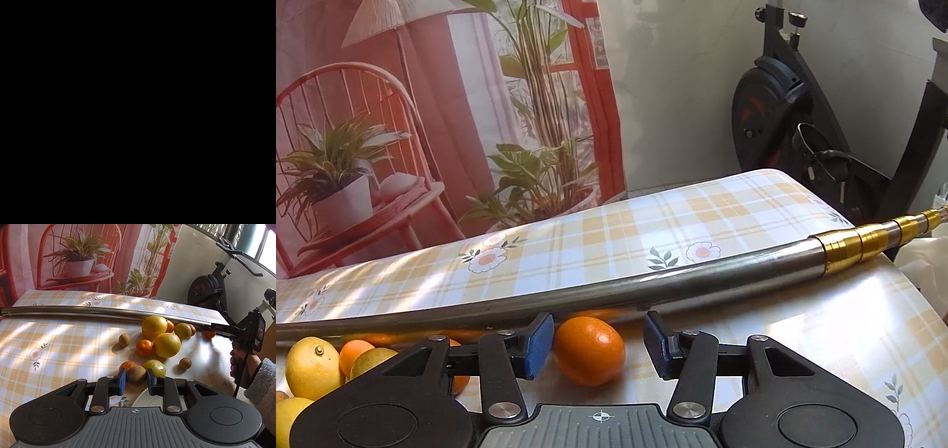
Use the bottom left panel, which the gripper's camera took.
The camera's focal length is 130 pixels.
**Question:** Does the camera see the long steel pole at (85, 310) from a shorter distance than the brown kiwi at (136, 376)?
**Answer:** no

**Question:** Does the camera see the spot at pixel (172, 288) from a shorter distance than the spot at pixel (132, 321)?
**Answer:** no

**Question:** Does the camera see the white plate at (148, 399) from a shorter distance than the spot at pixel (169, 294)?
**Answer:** yes

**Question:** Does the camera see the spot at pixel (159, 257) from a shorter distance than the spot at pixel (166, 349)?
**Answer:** no

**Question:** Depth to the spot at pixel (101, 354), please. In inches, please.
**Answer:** approx. 10 inches

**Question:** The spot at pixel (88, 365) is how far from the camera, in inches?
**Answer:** approx. 9 inches

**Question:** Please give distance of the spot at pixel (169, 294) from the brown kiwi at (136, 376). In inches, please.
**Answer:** approx. 59 inches

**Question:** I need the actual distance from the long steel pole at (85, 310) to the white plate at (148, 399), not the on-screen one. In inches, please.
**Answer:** approx. 10 inches

